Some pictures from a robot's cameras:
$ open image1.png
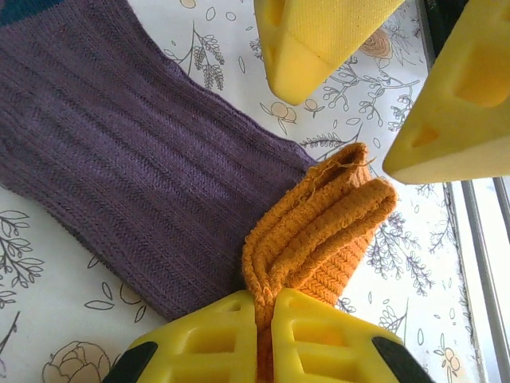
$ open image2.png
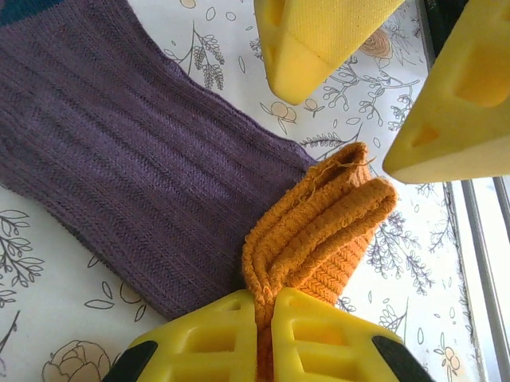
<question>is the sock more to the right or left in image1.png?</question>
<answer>left</answer>
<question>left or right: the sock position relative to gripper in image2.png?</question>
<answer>left</answer>
